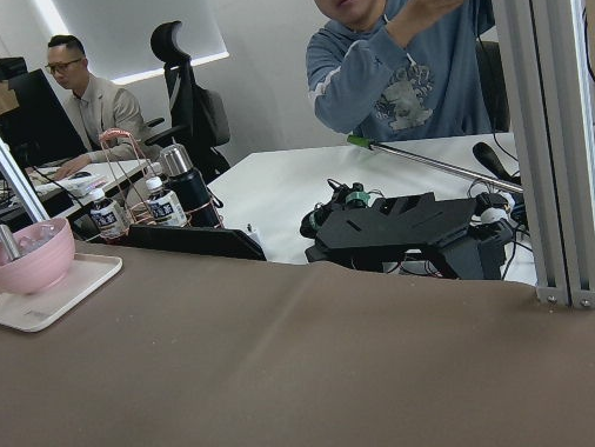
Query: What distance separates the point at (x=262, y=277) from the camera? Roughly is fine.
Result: 0.86 m
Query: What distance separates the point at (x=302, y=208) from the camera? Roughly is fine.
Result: 1.28 m
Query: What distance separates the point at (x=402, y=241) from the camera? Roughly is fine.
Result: 0.77 m
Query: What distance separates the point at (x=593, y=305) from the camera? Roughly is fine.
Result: 0.55 m
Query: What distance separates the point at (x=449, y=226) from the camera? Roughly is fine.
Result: 0.76 m
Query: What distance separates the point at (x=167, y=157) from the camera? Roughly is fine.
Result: 1.18 m
